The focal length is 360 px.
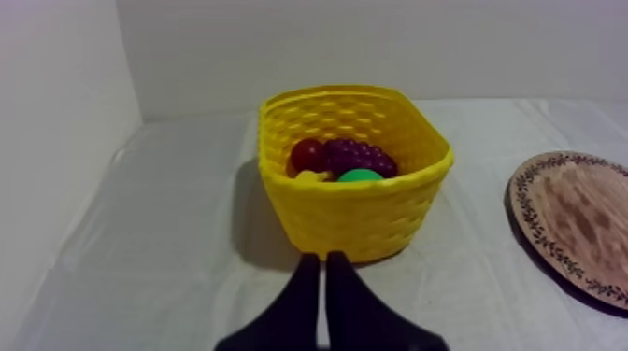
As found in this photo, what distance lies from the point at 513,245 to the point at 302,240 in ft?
0.778

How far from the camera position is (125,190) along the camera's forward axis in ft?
1.668

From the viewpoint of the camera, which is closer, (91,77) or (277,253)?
(277,253)

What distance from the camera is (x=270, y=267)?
0.369 meters

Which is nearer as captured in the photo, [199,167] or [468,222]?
[468,222]

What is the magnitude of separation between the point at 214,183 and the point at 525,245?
1.370ft

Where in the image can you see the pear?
(360, 175)

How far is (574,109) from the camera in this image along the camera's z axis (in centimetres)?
62.9

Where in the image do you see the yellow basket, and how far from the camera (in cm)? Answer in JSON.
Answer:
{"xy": [355, 224], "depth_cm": 31.8}

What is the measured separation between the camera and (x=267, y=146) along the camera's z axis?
424 mm

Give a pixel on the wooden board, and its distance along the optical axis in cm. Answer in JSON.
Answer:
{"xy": [579, 224], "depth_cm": 35.8}

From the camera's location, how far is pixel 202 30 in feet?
2.017

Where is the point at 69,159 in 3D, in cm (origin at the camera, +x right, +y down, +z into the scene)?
(-35.7, -2.9, 44.2)

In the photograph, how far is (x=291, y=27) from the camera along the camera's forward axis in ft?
2.025

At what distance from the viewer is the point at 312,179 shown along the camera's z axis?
1.473 feet

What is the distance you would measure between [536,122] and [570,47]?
23.6cm

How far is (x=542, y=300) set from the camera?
0.957 feet

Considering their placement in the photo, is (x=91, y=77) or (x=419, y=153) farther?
(x=91, y=77)

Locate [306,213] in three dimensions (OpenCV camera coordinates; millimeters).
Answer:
(-7, 30, 313)

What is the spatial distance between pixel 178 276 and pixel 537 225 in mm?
413
